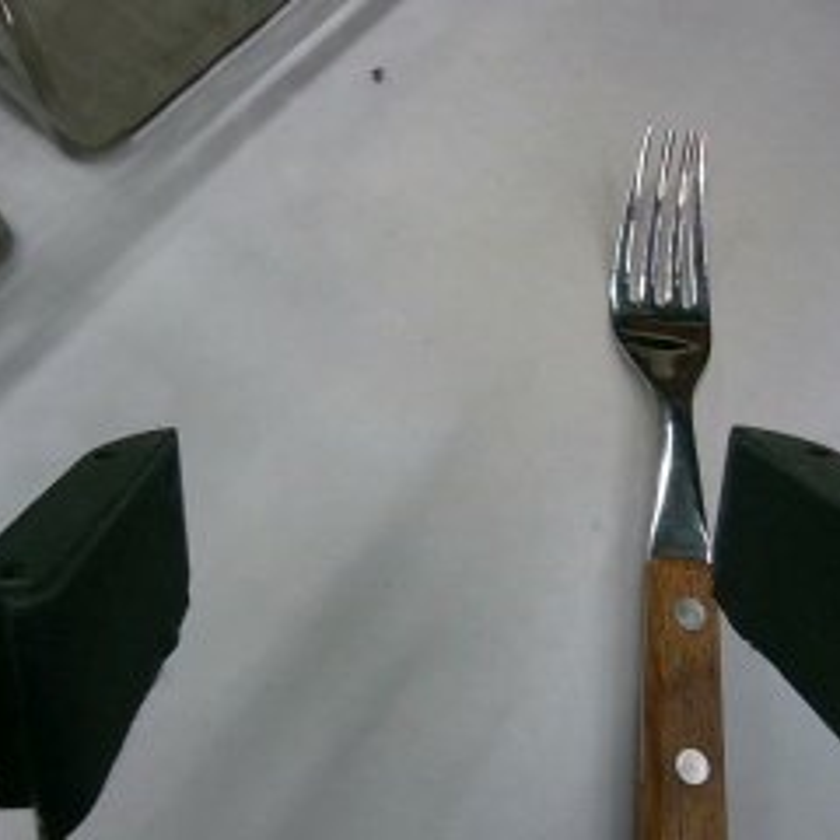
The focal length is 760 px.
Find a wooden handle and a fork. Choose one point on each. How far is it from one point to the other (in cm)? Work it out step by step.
Wooden handle: pixel (684, 792), depth ≈ 13.4 cm
Fork: pixel (656, 288), depth ≈ 18.6 cm
Difference across the image ≈ 9.9 cm
Depth difference = 18.6 - 13.4 = 5.2 cm
Distance = √(difference across the image² + depth difference²) = √(9.9² + 5.2²) = 11.2 cm
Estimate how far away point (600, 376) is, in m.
0.177
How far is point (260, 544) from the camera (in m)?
0.159
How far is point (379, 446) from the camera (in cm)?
16.8
